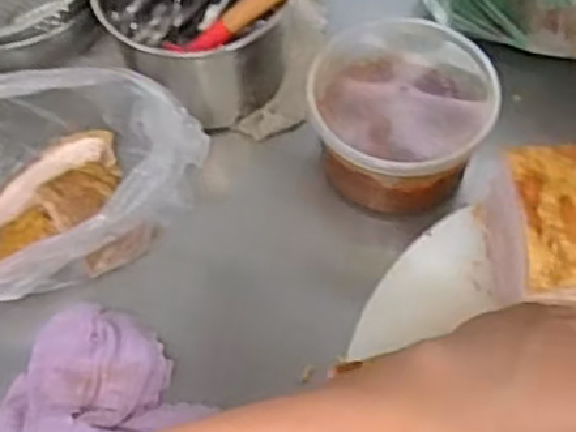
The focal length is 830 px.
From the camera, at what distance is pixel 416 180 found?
640 mm

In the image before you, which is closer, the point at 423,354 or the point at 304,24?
the point at 423,354

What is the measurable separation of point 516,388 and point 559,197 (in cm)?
17.1

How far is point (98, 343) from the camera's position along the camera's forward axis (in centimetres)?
60.6

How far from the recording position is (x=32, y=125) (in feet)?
2.271

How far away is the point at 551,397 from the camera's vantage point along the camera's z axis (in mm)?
364

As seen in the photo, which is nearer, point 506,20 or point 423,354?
point 423,354

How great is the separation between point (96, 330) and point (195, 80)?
0.233 metres

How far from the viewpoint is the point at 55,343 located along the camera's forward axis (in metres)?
0.605

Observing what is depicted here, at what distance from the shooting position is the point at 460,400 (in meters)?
0.350

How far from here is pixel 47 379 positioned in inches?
23.55

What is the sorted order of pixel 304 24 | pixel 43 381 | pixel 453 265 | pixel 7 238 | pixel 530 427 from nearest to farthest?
pixel 530 427 → pixel 453 265 → pixel 43 381 → pixel 7 238 → pixel 304 24

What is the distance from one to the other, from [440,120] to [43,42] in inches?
13.24

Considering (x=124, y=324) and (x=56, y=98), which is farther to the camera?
(x=56, y=98)

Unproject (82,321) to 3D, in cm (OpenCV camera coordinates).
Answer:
(-15.0, 7.8, 60.8)

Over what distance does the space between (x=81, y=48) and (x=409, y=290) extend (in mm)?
393

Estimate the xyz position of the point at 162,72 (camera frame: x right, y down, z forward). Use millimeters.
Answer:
(-105, -121, 710)

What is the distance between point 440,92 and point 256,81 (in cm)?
16.0

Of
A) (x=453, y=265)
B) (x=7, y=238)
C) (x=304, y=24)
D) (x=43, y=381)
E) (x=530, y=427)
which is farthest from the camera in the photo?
(x=304, y=24)

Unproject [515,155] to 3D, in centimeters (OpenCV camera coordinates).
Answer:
(14.0, -3.7, 50.5)

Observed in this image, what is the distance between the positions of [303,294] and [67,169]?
22.2 centimetres

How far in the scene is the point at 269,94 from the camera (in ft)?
2.442

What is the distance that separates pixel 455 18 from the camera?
2.457ft
